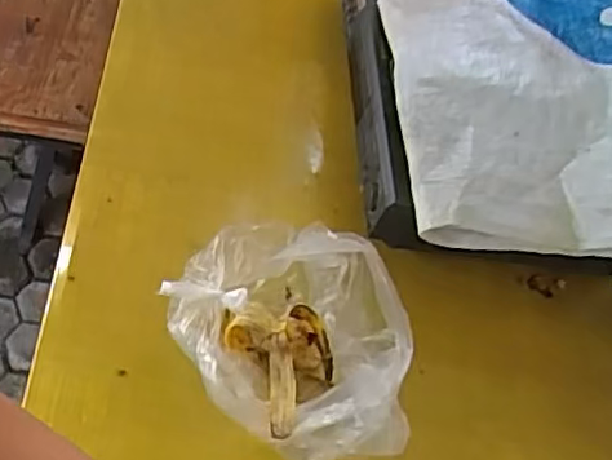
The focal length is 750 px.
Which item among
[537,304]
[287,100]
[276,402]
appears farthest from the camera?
[287,100]

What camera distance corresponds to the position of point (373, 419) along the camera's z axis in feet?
2.170

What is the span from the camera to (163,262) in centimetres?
72.3

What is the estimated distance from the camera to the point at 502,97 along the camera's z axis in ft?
2.582

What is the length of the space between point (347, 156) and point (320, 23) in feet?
0.751

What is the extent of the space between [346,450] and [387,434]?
0.038 m

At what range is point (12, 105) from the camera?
3.749 feet

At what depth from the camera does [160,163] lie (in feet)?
2.656

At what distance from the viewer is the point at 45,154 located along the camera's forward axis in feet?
5.522

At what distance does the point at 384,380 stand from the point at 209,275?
0.167 m

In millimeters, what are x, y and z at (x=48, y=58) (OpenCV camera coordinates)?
(-442, -294, 1217)

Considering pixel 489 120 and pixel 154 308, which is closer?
pixel 154 308

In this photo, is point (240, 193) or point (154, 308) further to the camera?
point (240, 193)

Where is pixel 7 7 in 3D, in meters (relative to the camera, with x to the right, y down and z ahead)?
(-0.530, -0.397, 1.235)

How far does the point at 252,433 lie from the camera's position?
679 mm

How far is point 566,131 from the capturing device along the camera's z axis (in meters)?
0.787

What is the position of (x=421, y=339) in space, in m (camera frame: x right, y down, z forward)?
(0.106, 0.104, 0.788)

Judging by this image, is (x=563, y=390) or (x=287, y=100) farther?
(x=287, y=100)

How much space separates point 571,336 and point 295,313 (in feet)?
0.978

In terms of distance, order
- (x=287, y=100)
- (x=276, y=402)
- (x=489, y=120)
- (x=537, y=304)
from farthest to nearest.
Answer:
1. (x=287, y=100)
2. (x=537, y=304)
3. (x=489, y=120)
4. (x=276, y=402)

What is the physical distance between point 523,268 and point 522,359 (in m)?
0.113

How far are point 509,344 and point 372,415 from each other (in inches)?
8.60

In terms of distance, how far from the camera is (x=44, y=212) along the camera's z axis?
1.668 metres
